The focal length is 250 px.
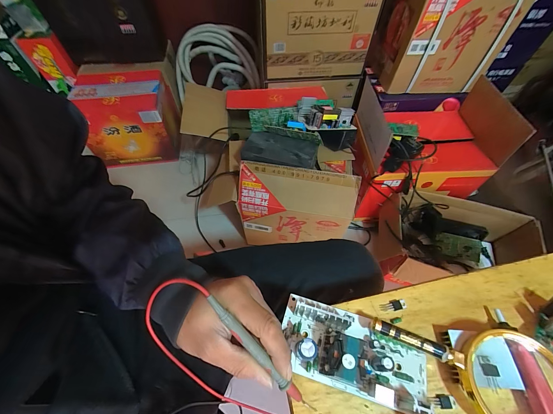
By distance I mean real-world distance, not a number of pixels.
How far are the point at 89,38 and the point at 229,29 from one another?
21.12 inches

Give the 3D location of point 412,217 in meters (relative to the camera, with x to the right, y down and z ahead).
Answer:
(0.483, 0.038, 0.897)

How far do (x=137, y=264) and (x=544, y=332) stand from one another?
1.388 feet

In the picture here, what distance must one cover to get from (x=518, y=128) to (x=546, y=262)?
1.832ft

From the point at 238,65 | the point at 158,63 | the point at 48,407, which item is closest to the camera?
the point at 48,407

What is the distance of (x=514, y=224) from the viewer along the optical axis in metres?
0.779

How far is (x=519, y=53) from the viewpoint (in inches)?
38.45

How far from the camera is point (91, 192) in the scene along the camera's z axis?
289 millimetres

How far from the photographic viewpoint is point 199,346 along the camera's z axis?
0.227 meters

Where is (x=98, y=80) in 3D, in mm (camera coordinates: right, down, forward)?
(-694, -496, 985)

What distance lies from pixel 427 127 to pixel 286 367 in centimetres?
97.3

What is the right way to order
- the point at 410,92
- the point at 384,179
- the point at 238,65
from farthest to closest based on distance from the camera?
the point at 238,65 → the point at 410,92 → the point at 384,179

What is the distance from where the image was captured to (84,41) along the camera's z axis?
952mm

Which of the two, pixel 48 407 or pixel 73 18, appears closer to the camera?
pixel 48 407

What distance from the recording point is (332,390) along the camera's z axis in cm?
24.2

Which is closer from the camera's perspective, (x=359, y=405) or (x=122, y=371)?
(x=359, y=405)

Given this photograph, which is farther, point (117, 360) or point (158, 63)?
point (158, 63)

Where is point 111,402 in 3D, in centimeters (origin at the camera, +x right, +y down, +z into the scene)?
(-16.8, 19.9, 25.7)

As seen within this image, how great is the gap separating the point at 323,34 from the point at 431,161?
0.546 metres

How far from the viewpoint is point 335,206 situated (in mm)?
645

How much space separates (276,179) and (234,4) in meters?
0.834

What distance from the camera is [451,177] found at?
78.2 centimetres

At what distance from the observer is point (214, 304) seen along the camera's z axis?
220 mm
